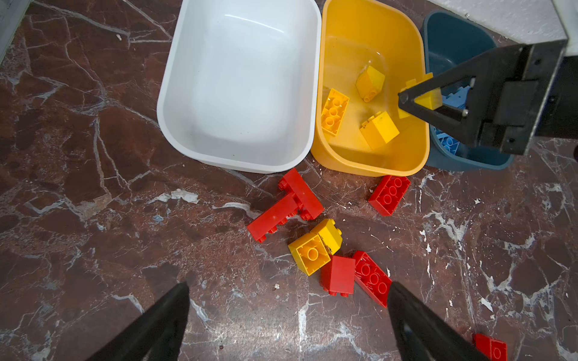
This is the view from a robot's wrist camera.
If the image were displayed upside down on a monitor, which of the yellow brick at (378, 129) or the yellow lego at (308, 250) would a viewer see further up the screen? The yellow lego
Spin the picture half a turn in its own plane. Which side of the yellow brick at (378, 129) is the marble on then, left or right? Right
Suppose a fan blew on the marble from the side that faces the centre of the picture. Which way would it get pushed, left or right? Left
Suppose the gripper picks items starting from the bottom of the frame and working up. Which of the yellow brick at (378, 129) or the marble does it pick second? The yellow brick
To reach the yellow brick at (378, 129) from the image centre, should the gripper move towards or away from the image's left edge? Away from
